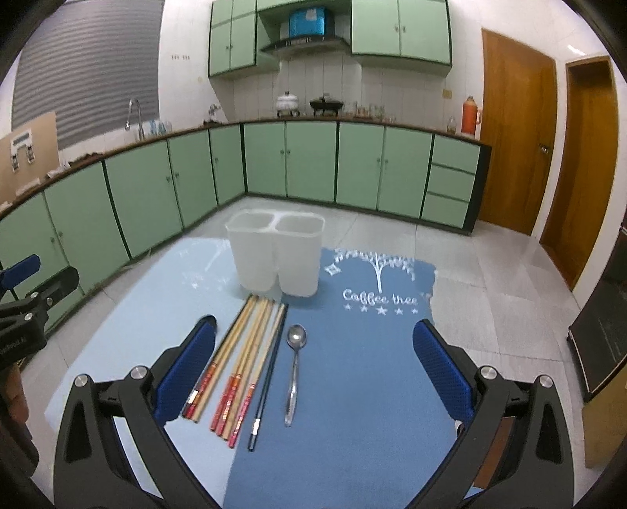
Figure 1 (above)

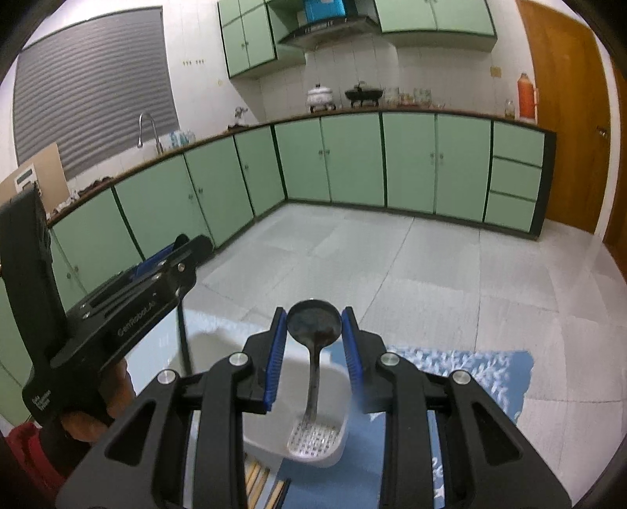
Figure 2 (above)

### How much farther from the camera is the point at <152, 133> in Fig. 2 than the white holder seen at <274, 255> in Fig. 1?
102.5 cm.

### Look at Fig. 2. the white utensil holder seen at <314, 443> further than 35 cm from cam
No.

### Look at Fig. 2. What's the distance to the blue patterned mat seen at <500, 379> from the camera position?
19.9 cm.

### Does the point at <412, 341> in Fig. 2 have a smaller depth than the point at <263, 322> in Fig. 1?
No.

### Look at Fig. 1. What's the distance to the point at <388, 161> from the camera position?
167.0 cm.

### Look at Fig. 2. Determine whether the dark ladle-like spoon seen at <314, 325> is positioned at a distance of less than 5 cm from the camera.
No.

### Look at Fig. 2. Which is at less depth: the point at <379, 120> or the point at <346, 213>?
The point at <379, 120>.

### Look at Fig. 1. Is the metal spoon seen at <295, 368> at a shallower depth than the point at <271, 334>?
Yes.

